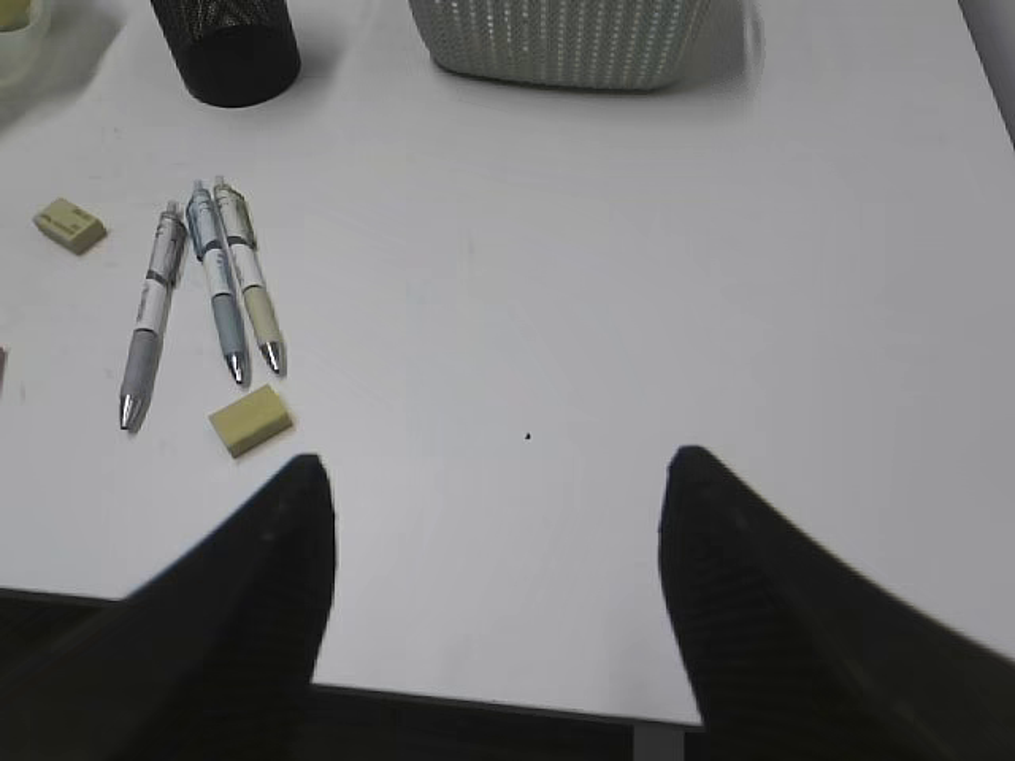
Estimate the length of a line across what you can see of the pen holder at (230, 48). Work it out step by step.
Actual span ≈ 7.2 cm
Edge pixels: (172, 53), (298, 53)
Apparent span = 298 - 172 = 126 px
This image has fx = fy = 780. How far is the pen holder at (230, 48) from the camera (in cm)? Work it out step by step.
Distance from the camera = focal length * actual span / apparent span = 780 * 7.2 / 126 = 44.6 cm
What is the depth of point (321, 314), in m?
0.389
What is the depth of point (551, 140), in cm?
45.9
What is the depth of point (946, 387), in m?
0.361
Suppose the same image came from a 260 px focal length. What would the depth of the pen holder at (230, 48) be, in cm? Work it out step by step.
Distance from the camera = focal length * actual span / apparent span = 260 * 7.2 / 126 = 14.9 cm
